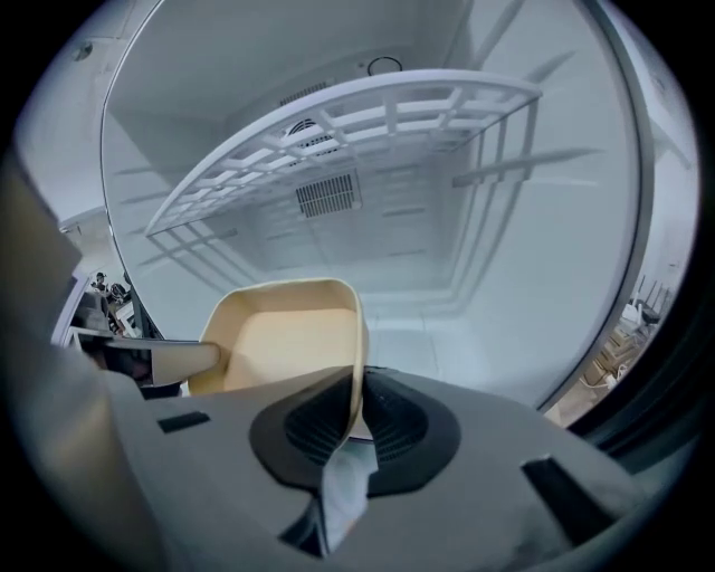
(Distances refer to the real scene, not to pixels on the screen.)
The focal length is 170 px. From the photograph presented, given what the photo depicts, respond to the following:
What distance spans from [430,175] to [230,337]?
309 millimetres

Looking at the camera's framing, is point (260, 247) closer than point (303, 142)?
No

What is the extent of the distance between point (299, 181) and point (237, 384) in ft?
0.903

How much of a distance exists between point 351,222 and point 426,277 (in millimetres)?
145

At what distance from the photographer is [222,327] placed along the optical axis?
14.9cm

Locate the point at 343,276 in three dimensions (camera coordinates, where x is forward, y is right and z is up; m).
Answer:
(0.291, -0.026, 0.014)

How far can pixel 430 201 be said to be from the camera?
206mm

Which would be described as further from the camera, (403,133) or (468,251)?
(468,251)

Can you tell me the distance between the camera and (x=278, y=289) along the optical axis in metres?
0.153

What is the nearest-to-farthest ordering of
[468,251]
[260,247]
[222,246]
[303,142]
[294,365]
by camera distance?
[303,142] → [294,365] → [468,251] → [222,246] → [260,247]

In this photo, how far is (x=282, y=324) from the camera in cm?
16.0

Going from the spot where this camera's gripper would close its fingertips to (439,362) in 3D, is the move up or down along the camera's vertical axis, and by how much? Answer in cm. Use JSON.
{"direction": "down", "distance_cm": 3.2}

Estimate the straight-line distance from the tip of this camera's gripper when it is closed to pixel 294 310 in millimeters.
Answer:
86

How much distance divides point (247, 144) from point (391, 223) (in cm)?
20.0

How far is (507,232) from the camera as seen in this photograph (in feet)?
0.301

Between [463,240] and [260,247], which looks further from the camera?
[260,247]

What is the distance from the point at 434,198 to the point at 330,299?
0.189 m

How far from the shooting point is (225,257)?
238 mm

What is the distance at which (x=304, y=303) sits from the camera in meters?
0.158

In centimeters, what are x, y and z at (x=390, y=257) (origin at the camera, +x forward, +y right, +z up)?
(25.7, 4.9, 4.2)

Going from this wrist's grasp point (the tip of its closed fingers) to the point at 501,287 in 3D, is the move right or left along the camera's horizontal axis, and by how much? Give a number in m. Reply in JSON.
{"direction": "right", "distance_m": 0.119}

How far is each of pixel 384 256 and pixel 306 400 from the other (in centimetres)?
22.6

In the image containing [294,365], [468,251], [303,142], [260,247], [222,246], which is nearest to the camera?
[303,142]

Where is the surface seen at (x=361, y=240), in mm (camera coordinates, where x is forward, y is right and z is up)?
(255, 4, 67)

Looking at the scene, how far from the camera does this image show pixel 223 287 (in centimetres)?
23.5

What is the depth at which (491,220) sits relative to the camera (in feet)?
0.361

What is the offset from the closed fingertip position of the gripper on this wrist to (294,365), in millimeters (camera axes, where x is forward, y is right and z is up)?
(35, -52, -22)
